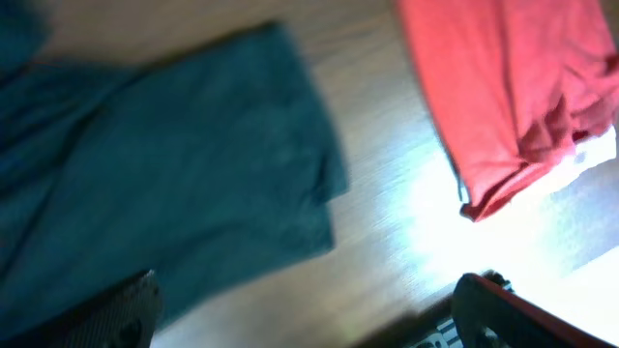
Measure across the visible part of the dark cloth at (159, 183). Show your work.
True size ≈ 25.0 cm
Edges: (139, 70), (182, 312)
Size in pixels = √((182 - 139)² + (312 - 70)²) = 246 px
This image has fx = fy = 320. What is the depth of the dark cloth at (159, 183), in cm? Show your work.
Depth = focal length × true size / size in pixels = 320 × 25.0 / 246 = 32.5 cm
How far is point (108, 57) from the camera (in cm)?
27.6
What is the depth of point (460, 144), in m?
0.33
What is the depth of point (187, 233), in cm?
31.9
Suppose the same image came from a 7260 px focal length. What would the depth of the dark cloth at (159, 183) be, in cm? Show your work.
Depth = focal length × true size / size in pixels = 7260 × 25.0 / 246 = 737.8 cm
